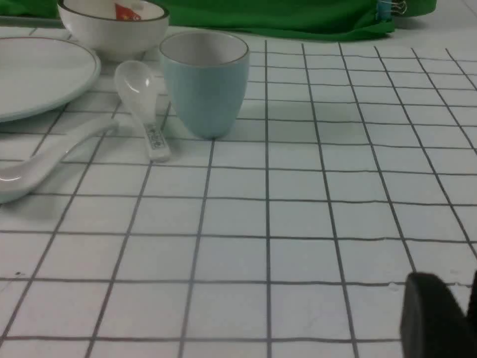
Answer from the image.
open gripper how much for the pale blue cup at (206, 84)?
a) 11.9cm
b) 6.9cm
b) 6.9cm
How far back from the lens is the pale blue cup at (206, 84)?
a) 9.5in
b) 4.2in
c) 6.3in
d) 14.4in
d) 14.4in
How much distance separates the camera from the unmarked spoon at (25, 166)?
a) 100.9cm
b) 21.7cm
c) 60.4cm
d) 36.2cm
d) 36.2cm
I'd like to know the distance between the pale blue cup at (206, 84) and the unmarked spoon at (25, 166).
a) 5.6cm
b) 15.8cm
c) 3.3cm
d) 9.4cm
b) 15.8cm
